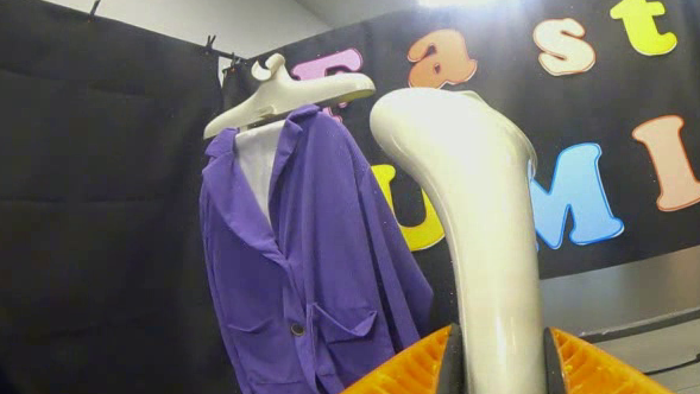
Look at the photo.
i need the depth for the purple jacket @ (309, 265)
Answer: around 562 millimetres
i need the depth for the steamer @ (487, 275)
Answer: around 132 millimetres
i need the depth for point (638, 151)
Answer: around 776 millimetres
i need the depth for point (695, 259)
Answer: around 461 millimetres
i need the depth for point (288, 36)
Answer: around 2897 millimetres
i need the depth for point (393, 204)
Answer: around 1144 millimetres
